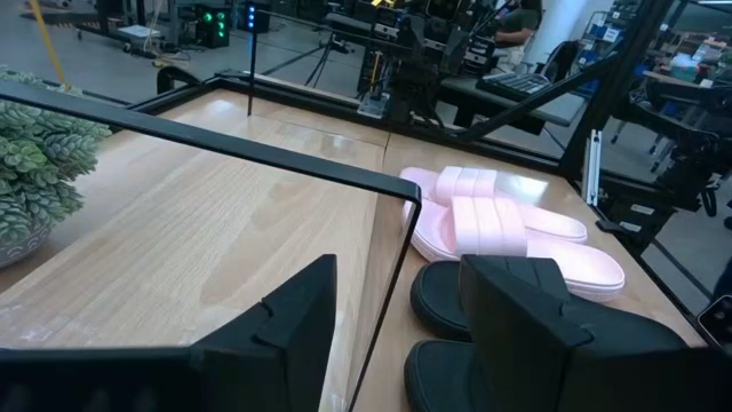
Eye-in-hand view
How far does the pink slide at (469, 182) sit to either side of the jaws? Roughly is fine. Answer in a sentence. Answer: The left/right gap between the gripper fingers and the pink slide at (469, 182) measures 116 millimeters to the right.
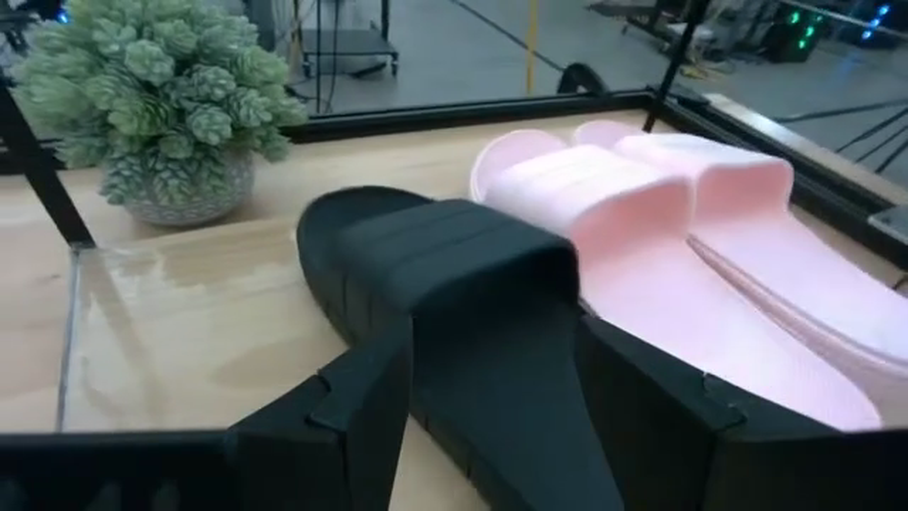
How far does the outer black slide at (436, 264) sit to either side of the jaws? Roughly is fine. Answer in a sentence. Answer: The left/right gap between the gripper fingers and the outer black slide at (436, 264) measures 18 millimeters to the left.
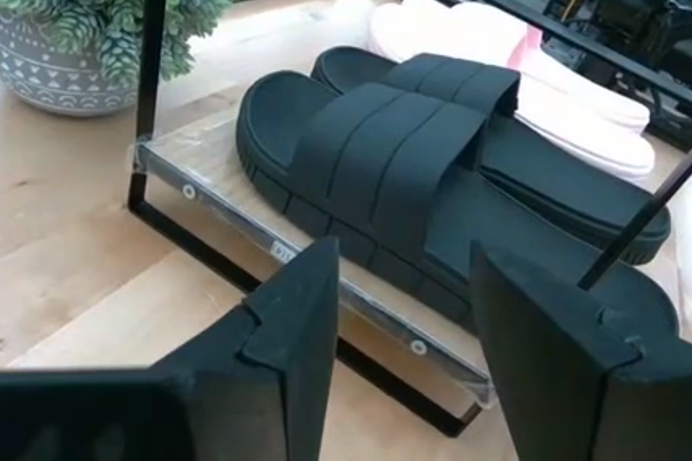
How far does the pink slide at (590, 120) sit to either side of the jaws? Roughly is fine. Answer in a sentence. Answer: The left/right gap between the gripper fingers and the pink slide at (590, 120) measures 165 millimeters to the right.
